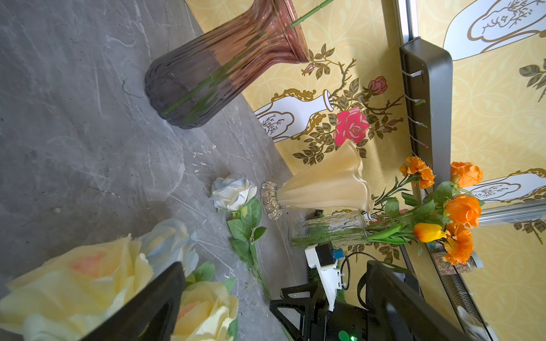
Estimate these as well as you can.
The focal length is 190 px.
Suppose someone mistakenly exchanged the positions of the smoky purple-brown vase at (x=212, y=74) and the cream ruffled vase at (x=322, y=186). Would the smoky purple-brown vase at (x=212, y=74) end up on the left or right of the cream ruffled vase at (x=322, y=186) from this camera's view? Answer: Right.
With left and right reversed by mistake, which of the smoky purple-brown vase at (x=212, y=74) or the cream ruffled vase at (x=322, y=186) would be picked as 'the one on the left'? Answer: The cream ruffled vase.
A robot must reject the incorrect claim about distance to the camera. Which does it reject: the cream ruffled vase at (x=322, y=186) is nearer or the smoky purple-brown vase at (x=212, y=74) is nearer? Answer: The cream ruffled vase is nearer.
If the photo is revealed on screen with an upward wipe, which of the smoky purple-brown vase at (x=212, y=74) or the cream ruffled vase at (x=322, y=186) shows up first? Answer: The cream ruffled vase.
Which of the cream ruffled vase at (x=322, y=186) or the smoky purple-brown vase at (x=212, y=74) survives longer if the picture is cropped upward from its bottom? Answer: The smoky purple-brown vase.
